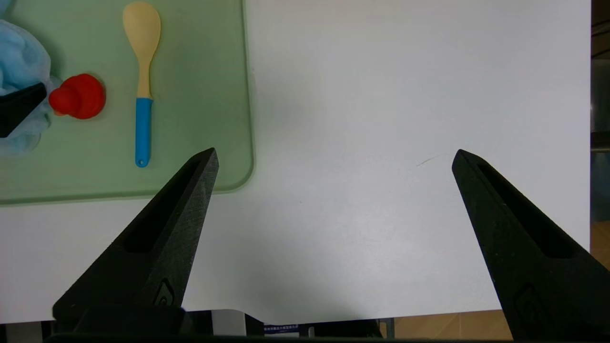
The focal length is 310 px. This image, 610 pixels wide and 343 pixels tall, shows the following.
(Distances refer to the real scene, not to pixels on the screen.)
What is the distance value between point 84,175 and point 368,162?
1.091ft

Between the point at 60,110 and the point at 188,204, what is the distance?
326mm

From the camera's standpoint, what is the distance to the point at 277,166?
365mm

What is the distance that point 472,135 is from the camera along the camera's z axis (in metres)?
0.369

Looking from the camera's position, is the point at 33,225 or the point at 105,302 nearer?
the point at 105,302

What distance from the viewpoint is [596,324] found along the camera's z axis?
0.197ft

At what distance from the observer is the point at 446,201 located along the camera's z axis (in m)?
0.372

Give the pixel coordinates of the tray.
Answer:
(204, 143)

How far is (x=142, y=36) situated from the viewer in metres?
0.346

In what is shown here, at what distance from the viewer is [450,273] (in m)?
0.378

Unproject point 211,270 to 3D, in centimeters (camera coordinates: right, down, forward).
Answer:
(-11.6, 11.7, 37.1)

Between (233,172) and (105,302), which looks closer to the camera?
(105,302)

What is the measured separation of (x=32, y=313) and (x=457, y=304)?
516 mm

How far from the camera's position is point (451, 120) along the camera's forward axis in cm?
36.7

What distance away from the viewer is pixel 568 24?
0.368 metres

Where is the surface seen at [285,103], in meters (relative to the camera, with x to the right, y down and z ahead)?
(-0.026, -0.082, 0.362)

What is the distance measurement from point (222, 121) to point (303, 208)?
140 millimetres

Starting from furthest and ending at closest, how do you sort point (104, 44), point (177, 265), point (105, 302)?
point (104, 44) > point (177, 265) > point (105, 302)
